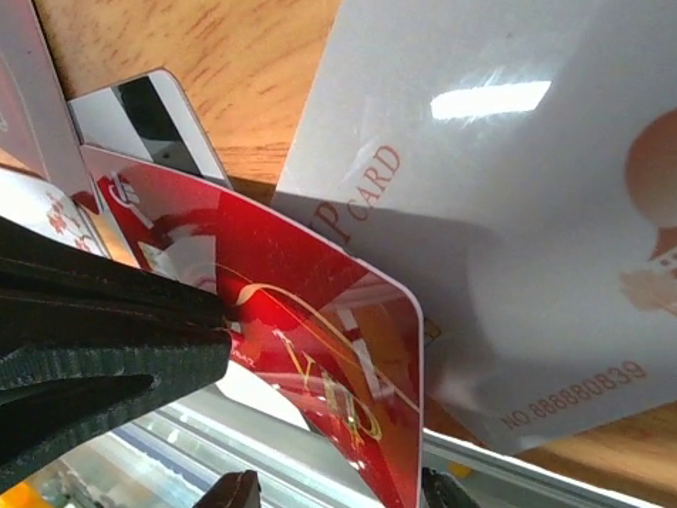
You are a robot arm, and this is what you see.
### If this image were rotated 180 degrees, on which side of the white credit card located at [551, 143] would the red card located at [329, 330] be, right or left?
right

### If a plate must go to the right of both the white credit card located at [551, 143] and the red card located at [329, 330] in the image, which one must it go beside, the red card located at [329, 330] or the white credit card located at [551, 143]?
the white credit card

